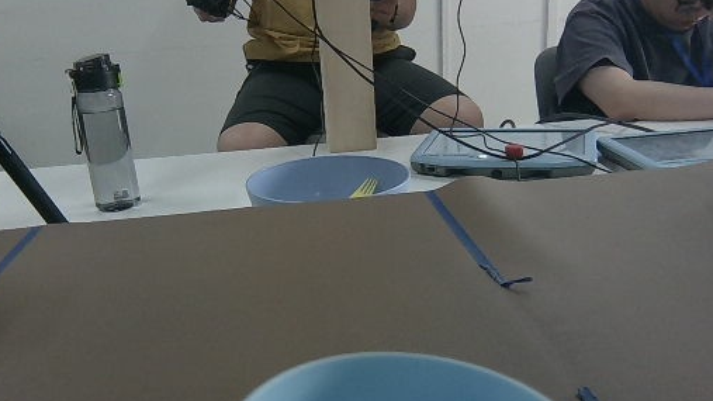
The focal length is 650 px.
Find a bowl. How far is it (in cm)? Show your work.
Position in the image: (321, 177)
Edges: (246, 185), (408, 170)
Size in the image = sqrt((408 - 246)^2 + (185 - 170)^2) = 163 px
Actual size ≈ 19.6 cm
Depth = focal length * actual size / size in the image = 650 * 19.6 / 163 = 78.2 cm
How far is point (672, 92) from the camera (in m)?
1.316
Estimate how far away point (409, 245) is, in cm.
55.8
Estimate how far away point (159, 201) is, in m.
1.035
